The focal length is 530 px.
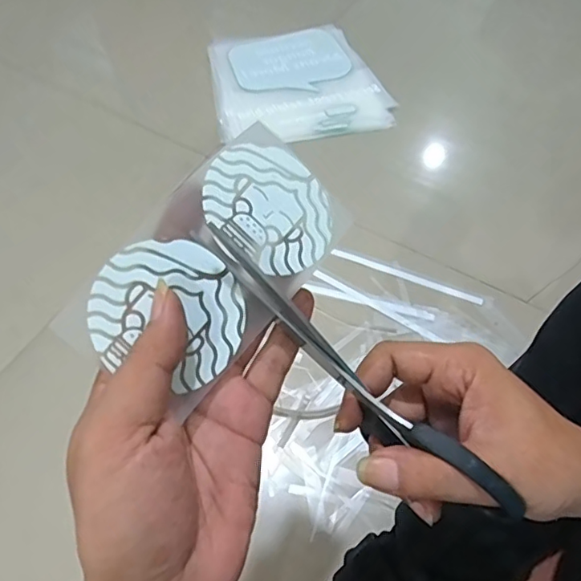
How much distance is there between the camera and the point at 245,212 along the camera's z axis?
0.253 metres

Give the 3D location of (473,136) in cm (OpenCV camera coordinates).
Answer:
(28.2, -23.6, 82.0)

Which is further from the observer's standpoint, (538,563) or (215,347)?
(538,563)

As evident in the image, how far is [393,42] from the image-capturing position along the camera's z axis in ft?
3.925

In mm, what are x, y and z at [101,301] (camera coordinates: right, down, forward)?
(-80, 5, 226)

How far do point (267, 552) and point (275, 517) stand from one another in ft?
0.114

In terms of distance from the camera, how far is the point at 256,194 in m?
0.259

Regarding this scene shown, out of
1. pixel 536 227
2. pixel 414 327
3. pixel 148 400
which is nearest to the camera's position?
pixel 148 400

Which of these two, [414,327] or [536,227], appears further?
[536,227]

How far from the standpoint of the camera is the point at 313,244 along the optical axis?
0.266 meters

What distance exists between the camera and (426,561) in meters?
0.461

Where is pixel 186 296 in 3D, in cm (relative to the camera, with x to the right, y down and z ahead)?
(-4.7, 0.3, 24.3)

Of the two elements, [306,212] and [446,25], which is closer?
[306,212]

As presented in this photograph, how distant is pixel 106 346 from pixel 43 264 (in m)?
0.535

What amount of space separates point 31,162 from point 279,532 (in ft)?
2.054

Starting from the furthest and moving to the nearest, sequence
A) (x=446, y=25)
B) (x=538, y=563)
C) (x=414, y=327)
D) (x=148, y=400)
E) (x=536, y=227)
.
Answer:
(x=446, y=25), (x=536, y=227), (x=414, y=327), (x=538, y=563), (x=148, y=400)

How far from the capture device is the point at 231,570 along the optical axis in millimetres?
229

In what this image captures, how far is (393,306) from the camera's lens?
27.69 inches

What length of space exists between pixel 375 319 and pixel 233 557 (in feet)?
1.601

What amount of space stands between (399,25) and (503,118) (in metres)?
0.482

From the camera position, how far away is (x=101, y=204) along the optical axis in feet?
2.447

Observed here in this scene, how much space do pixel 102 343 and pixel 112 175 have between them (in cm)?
60.8

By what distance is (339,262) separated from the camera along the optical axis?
2.409 ft
